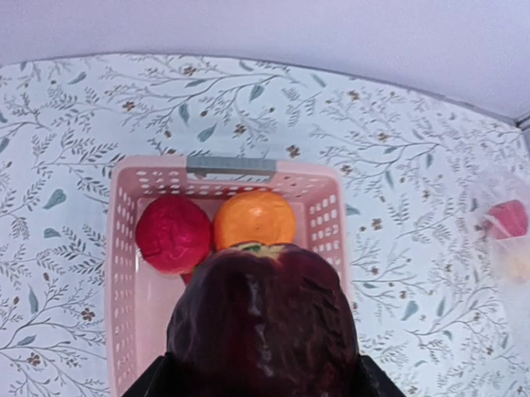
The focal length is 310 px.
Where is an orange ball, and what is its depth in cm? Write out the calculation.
Pixel: (255, 219)
Opposite edges: (213, 223), (295, 214)
Apparent size = √((295 − 213)² + (223 − 214)²) = 82 px
True size ≈ 7.8 cm
Depth = focal length × true size / apparent size = 310 × 7.8 / 82 = 29.5 cm
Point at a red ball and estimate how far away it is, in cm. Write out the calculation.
Pixel: (173, 234)
Opposite edges: (146, 261), (200, 208)
Apparent size = √((200 − 146)² + (261 − 208)²) = 76 px
True size ≈ 6.9 cm
Depth = focal length × true size / apparent size = 310 × 6.9 / 76 = 28.1 cm
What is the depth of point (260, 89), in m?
0.390
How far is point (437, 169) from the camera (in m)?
0.433
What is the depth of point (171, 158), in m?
0.257
